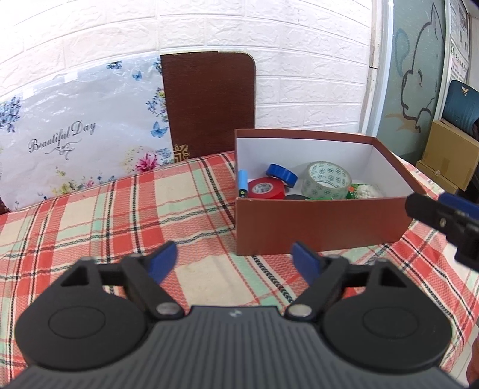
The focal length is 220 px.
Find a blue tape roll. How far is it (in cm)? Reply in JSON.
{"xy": [275, 171], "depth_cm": 36.7}
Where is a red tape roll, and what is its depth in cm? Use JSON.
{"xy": [270, 188], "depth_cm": 35.3}
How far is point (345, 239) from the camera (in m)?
0.274
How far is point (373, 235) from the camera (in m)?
0.272
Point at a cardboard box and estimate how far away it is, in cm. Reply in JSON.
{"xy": [268, 226], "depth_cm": 25.0}
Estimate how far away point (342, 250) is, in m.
0.289
